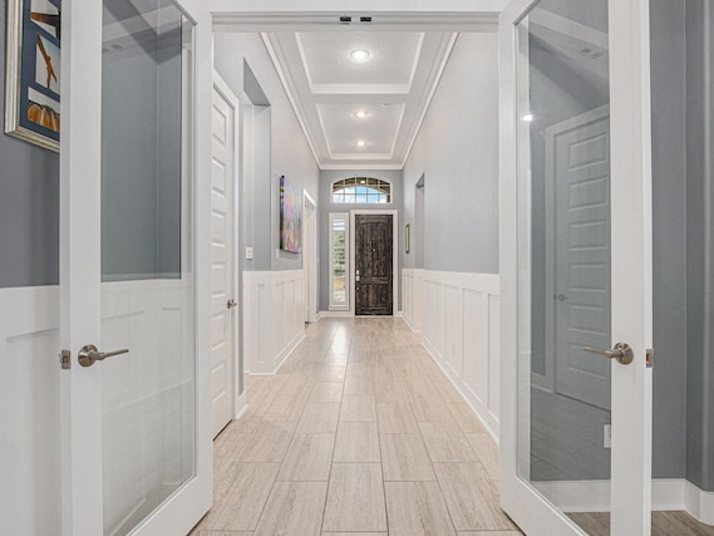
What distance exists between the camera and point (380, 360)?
481cm

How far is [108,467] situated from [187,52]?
4.98 ft

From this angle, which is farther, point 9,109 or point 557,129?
point 557,129

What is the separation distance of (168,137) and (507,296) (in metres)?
1.47

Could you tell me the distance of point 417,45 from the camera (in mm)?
4200

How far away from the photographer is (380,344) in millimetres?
5819

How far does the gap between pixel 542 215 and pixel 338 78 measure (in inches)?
154

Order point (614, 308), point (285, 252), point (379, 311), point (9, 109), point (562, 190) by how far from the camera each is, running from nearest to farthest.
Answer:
point (9, 109), point (614, 308), point (562, 190), point (285, 252), point (379, 311)

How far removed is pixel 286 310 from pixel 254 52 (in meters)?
2.63

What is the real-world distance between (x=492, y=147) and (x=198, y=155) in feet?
6.10

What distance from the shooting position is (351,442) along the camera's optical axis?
8.56ft

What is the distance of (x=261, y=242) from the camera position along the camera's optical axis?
4.10 metres

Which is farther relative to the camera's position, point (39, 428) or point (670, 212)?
point (670, 212)

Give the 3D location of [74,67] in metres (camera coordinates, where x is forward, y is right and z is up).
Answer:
(1.14, -0.74, 0.52)

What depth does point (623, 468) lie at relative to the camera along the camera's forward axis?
4.22 feet

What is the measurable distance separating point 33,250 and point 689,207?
2.38 meters

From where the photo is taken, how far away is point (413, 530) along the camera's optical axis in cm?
175

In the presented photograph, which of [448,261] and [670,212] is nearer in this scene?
[670,212]

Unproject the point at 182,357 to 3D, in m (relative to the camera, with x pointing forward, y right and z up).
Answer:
(1.71, -0.68, -0.35)

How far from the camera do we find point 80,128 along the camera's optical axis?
3.82 feet

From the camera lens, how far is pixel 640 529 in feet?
3.98

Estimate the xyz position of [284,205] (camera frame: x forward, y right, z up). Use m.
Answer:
(4.66, -0.77, 0.66)

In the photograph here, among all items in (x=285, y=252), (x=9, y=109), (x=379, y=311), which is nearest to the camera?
(x=9, y=109)
